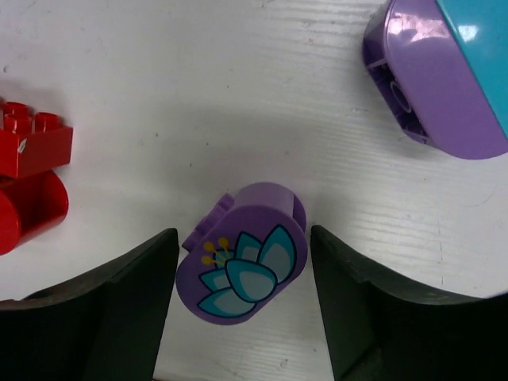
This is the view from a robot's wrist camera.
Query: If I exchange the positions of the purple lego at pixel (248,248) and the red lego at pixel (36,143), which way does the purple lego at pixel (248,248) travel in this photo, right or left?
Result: Left.
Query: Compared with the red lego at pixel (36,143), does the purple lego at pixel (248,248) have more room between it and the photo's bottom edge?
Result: No.
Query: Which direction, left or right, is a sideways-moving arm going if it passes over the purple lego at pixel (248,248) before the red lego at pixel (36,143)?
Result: Left.
